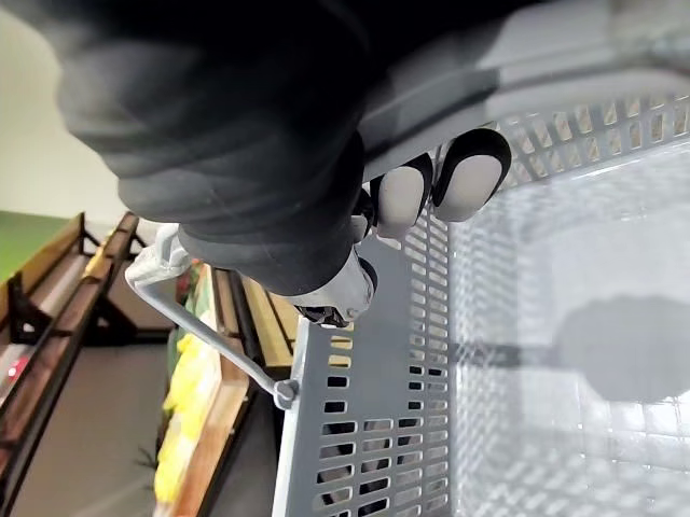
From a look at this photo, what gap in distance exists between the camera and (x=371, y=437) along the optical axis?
0.766ft

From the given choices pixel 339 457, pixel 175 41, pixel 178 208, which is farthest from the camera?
pixel 339 457

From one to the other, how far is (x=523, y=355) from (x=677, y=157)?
181 mm

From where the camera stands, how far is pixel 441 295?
316 millimetres

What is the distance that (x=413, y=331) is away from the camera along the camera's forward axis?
288 mm

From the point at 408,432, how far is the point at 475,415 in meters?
0.070

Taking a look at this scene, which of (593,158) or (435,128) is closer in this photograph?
(435,128)

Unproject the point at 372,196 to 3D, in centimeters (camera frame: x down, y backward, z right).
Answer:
(-2.6, -11.3, 1.2)

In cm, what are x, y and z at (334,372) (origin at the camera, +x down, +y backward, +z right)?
(6.8, -21.5, -0.1)

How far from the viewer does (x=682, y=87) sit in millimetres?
63

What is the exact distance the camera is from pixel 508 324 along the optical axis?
290 mm

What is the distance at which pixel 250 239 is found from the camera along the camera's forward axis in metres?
0.070

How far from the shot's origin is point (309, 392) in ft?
0.668

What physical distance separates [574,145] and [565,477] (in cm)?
25.2

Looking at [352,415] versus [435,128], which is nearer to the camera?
[435,128]

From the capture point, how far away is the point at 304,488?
0.192 meters

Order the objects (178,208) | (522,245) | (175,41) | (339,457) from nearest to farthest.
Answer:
(175,41), (178,208), (339,457), (522,245)

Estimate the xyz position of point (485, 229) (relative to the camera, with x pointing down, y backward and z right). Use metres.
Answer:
(-0.039, -0.316, 0.145)

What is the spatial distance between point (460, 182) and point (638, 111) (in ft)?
0.684

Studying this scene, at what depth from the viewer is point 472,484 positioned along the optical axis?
0.901 feet

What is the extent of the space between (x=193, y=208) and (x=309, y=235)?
0.024m

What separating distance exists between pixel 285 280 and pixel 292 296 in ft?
0.038
